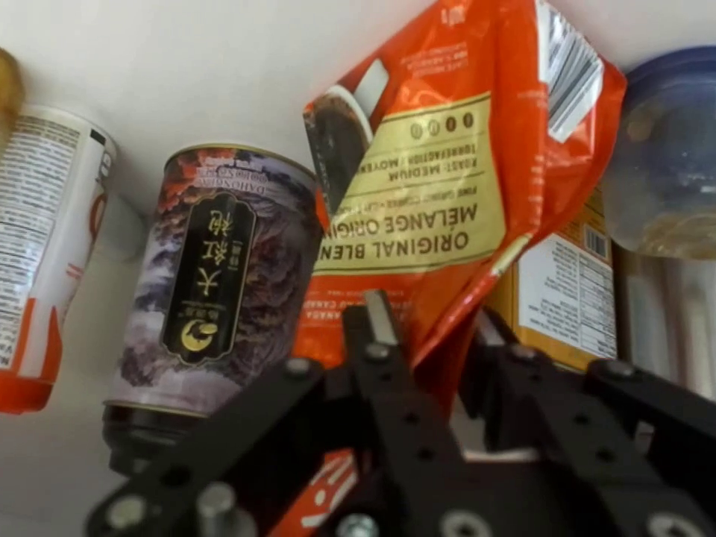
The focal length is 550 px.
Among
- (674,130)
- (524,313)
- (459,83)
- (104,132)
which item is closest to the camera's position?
(459,83)

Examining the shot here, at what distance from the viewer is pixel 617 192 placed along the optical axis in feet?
0.688

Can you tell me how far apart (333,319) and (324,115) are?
72mm

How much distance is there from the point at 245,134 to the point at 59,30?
8.7cm

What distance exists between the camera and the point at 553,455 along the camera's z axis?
0.095 m

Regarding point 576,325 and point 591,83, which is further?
point 576,325

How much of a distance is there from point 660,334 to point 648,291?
2.0 centimetres

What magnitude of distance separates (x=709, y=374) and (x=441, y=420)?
0.186 metres

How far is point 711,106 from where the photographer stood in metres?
0.183

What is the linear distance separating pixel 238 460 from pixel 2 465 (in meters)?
0.327

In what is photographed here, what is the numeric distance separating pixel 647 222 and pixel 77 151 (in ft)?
0.795

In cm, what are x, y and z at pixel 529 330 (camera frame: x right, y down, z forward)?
(6.4, 2.3, 20.9)

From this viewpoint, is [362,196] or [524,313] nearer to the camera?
[362,196]

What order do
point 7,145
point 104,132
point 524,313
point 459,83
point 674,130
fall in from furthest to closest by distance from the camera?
point 104,132
point 7,145
point 524,313
point 674,130
point 459,83

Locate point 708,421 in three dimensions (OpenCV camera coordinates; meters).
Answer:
(0.066, 0.029, 0.110)

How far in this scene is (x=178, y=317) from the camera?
23.9cm

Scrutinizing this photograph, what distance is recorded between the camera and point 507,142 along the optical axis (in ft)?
0.490

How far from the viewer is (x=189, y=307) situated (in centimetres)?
24.0

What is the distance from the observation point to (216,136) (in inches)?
10.31

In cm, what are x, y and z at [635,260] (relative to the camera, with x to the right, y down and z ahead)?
(12.7, -0.4, 26.3)

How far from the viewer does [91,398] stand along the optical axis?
33.9 centimetres

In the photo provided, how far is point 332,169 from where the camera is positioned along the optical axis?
0.633 feet
